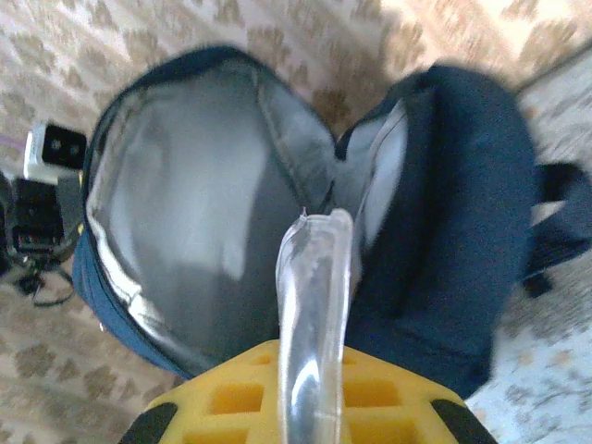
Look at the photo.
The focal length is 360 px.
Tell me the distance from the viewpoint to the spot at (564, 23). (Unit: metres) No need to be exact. Close to 0.47 meters.
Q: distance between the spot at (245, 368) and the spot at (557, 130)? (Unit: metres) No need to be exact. About 0.51 meters, straight-line.
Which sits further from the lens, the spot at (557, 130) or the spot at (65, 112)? The spot at (65, 112) is the farther one.
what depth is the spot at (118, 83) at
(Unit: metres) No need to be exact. The spot at (118, 83) sits about 0.62 meters away.
